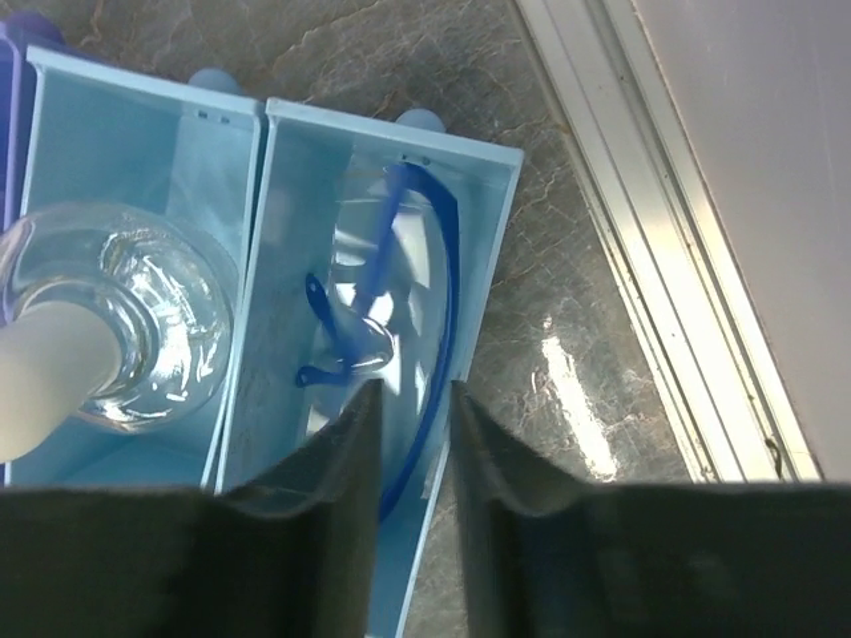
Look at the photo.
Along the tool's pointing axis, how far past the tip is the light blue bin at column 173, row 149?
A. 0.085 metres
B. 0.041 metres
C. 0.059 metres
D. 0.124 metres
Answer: D. 0.124 metres
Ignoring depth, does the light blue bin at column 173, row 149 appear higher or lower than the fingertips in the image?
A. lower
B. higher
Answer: B. higher
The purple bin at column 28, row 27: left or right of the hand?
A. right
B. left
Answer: B. left
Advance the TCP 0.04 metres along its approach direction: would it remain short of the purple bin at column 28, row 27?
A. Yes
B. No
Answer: A. Yes
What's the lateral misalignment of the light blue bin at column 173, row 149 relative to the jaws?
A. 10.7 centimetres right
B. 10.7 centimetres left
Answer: B. 10.7 centimetres left
